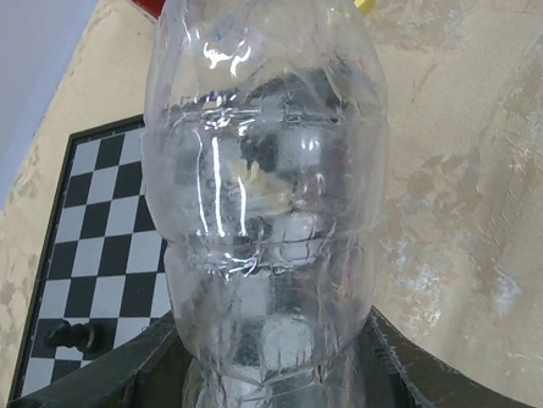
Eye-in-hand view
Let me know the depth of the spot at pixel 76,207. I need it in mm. around 476 mm
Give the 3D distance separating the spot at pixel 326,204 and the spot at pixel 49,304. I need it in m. around 0.43 m
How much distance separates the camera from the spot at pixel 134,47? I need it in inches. around 22 in
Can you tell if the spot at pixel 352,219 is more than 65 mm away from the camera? yes
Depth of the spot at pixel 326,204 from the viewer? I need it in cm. around 9 cm
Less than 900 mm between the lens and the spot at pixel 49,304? yes
